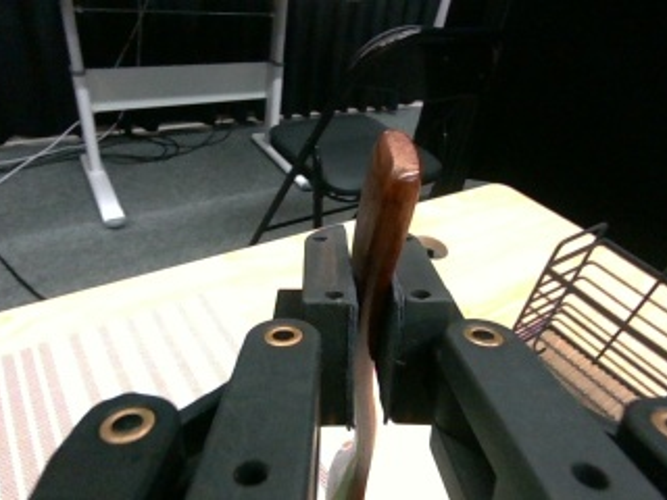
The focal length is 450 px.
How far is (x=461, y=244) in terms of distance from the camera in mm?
575

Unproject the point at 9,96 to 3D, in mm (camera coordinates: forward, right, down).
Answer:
(1682, -1252, -591)

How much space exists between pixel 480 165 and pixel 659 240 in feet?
2.19

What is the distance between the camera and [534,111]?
1.54 metres

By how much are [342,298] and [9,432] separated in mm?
338

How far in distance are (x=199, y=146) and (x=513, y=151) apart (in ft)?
4.33

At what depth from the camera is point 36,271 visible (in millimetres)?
1263

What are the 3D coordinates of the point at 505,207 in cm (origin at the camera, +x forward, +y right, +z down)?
(67.4, 25.1, -6.2)

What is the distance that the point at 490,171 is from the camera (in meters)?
1.76

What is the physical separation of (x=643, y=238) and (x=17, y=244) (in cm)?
187.8

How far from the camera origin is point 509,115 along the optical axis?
162.7cm

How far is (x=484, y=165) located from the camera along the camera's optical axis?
5.832ft

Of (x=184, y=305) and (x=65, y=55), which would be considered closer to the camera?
(x=184, y=305)

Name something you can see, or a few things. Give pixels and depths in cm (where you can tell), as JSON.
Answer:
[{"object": "striped placemat", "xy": [30, 388], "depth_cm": 32.8}, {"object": "folding chair", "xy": [353, 140], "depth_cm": 121.1}, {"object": "brown wooden spoon", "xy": [388, 221], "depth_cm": 7.7}, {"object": "light wooden table", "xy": [188, 284], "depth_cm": 44.4}, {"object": "black wire rack", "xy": [651, 313]}]

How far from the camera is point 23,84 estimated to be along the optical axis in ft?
5.53

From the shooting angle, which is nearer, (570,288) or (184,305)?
(570,288)

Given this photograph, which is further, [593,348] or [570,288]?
[593,348]

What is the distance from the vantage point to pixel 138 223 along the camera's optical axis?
1.51 m
